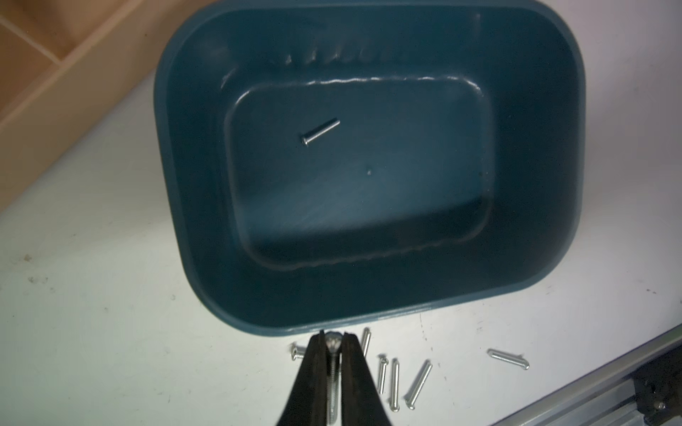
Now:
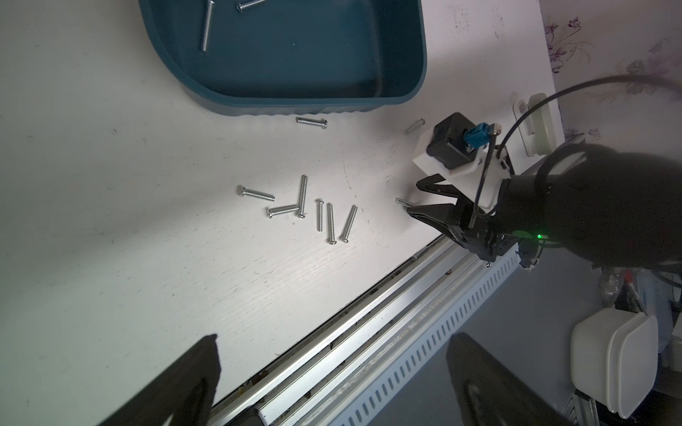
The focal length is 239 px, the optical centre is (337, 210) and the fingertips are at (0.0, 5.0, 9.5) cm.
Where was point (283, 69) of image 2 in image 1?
[353, 206]
